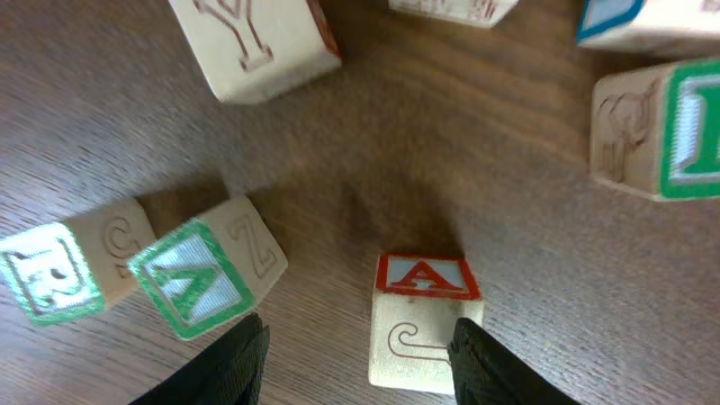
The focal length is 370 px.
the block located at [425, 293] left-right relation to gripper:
right
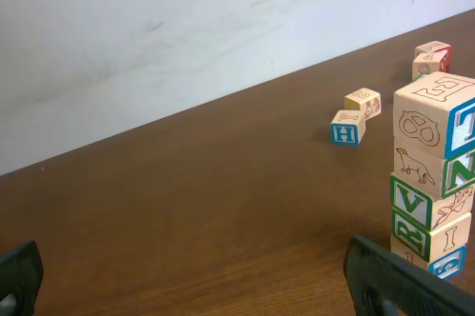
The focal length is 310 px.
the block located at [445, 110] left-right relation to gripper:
right
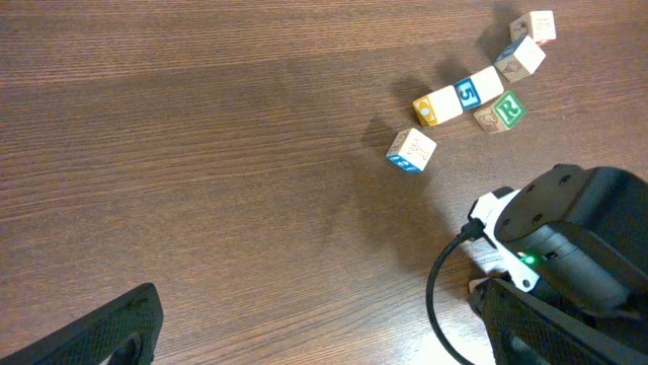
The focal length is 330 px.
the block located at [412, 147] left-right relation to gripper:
right
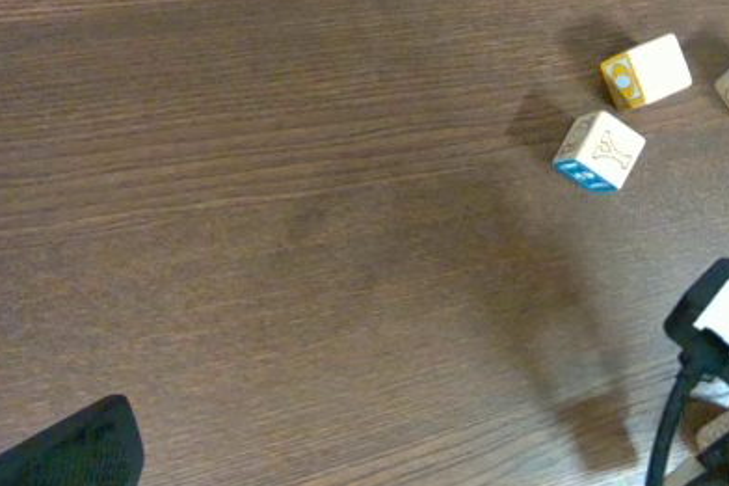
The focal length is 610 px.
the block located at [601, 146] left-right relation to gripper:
right
